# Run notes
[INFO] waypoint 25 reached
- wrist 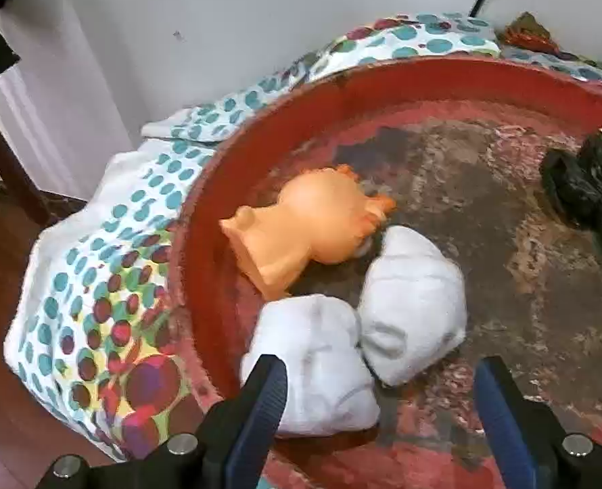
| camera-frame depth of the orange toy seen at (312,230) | 196mm |
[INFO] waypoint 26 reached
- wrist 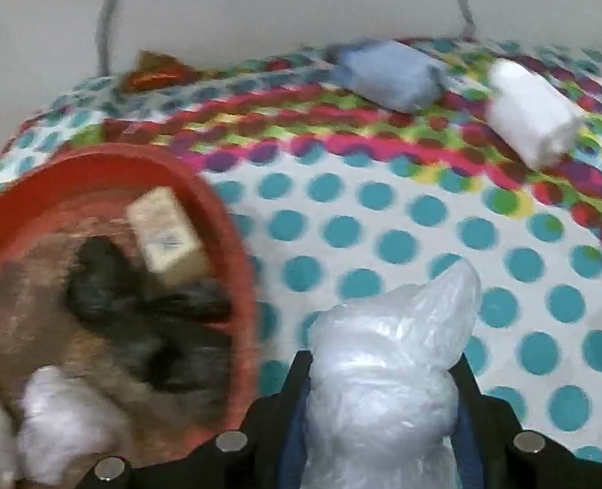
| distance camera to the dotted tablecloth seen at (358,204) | 260mm |
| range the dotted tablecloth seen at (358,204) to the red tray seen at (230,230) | 88mm |
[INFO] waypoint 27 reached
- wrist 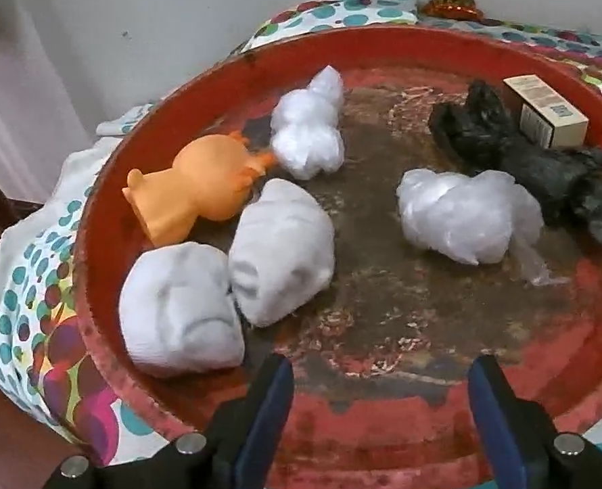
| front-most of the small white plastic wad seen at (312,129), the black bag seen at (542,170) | The black bag |
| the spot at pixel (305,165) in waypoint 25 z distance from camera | 285mm |
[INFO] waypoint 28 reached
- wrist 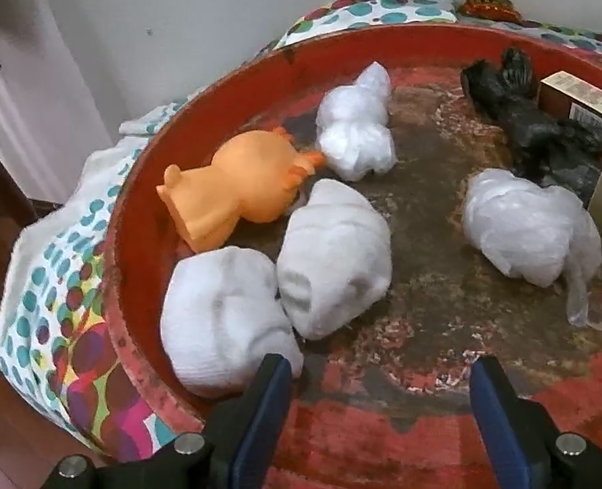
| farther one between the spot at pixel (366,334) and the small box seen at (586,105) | The small box seen at (586,105) |
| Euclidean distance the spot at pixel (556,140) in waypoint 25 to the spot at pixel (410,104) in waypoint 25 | 118mm |
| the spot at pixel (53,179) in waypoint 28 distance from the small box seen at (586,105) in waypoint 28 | 1348mm |
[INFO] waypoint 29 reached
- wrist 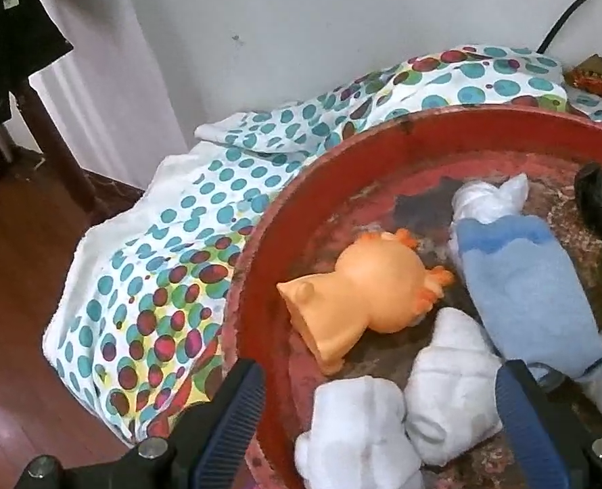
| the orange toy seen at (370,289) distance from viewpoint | 194mm |
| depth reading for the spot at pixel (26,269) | 1366mm |
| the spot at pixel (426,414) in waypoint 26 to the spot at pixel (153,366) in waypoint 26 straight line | 149mm |
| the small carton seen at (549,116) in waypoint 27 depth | 207mm |
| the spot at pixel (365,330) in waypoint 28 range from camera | 171mm |
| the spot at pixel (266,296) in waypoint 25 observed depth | 198mm |
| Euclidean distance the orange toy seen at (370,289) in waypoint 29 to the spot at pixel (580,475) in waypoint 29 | 142mm |
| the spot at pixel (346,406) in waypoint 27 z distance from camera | 158mm |
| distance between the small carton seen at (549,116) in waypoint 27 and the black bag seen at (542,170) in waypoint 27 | 56mm |
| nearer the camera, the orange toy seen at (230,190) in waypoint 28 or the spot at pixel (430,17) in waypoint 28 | The orange toy seen at (230,190) in waypoint 28 |
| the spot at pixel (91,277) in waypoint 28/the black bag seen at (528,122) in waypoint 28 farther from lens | The spot at pixel (91,277) in waypoint 28 |
